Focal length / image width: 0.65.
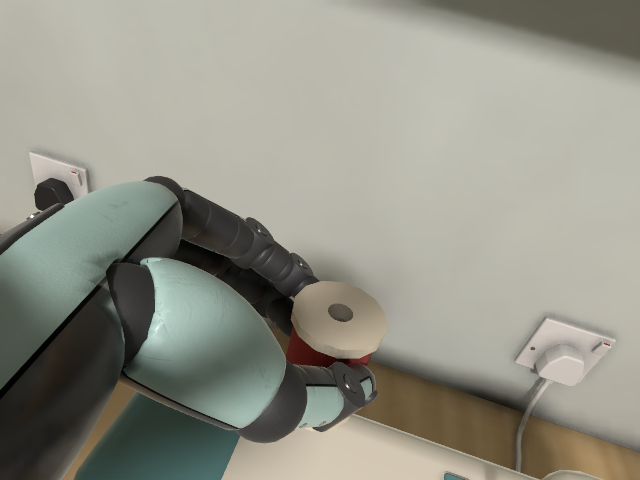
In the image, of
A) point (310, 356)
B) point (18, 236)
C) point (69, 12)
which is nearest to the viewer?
point (18, 236)

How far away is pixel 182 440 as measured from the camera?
209 mm

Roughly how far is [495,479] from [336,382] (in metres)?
0.174

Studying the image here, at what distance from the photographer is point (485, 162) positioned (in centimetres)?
44.6

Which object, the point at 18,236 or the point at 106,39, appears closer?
the point at 18,236

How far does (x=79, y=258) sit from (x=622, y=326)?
0.603 metres

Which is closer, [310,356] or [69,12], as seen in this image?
[310,356]

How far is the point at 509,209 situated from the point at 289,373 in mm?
434

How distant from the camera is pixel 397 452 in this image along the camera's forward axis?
0.753ft

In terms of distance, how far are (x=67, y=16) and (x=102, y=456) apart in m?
0.481

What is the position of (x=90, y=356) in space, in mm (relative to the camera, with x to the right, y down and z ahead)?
(-33, 17, 61)

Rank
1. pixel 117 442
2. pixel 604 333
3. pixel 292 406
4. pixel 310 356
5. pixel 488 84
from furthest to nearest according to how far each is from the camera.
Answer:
1. pixel 604 333
2. pixel 488 84
3. pixel 117 442
4. pixel 310 356
5. pixel 292 406

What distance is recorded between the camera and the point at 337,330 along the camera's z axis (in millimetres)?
136

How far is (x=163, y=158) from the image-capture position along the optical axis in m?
0.540

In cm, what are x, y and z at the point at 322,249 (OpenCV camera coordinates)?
(0.3, 1.2, 55.4)

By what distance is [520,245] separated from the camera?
0.485 metres

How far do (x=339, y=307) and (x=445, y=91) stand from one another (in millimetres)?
342

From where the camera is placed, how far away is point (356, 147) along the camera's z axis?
0.472 m

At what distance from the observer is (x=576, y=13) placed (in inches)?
14.30

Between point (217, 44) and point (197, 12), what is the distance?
3.5cm

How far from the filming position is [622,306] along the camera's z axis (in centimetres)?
49.4

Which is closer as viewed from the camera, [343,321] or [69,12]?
[343,321]

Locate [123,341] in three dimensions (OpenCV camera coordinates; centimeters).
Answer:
(-3.2, 1.6, 6.9)
